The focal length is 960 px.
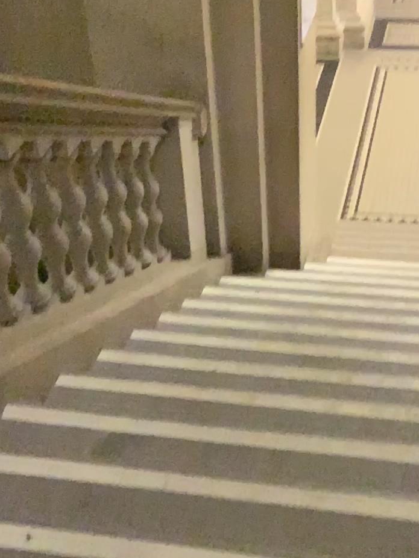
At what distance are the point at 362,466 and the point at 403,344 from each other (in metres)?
1.29

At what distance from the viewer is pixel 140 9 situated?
425 centimetres

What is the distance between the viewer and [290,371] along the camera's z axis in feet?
9.95

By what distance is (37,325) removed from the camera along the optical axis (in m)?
2.92

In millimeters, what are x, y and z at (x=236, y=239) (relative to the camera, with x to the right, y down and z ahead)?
(135, -196, 4946)

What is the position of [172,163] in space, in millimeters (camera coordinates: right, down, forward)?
(-159, -494, 4210)

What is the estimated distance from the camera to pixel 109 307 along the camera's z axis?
11.0 ft

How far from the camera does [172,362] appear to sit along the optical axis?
311 cm

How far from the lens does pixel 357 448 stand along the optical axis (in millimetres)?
2334

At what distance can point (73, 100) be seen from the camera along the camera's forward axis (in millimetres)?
2926

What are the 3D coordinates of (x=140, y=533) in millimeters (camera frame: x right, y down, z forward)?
(-138, 510, 1885)

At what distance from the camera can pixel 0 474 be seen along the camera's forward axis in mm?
2061

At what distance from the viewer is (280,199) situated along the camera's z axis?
5039 mm
